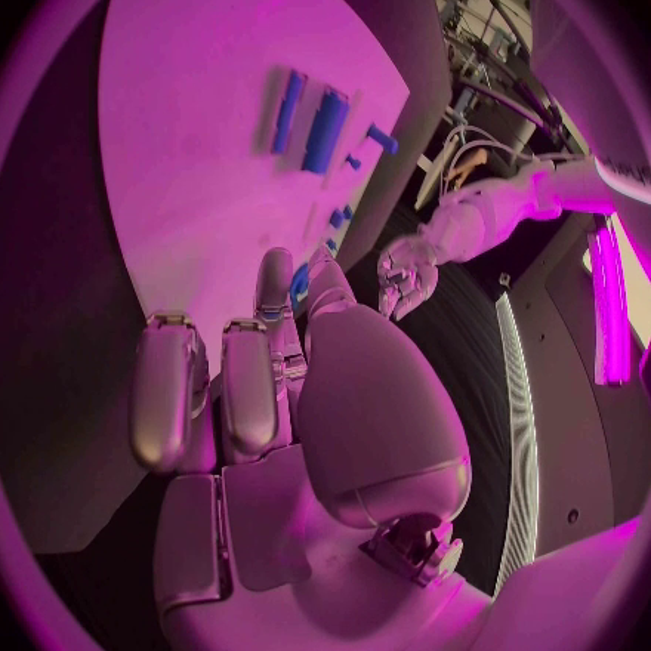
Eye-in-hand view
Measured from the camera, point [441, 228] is 308 millimetres away.
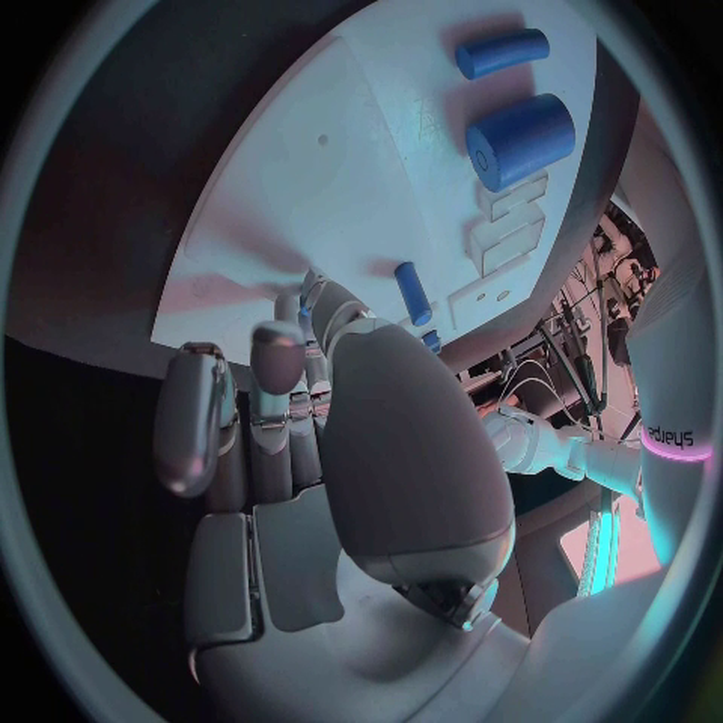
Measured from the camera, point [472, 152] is 80 millimetres away.
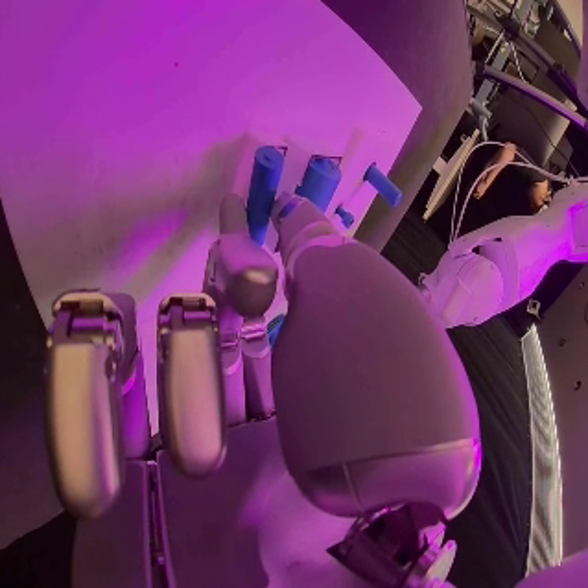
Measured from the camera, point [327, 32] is 105 millimetres away.
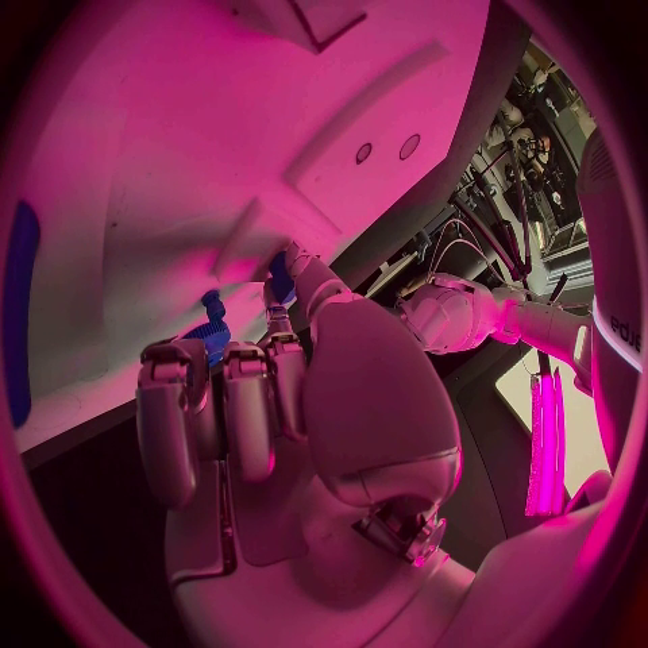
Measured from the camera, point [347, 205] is 132 millimetres away.
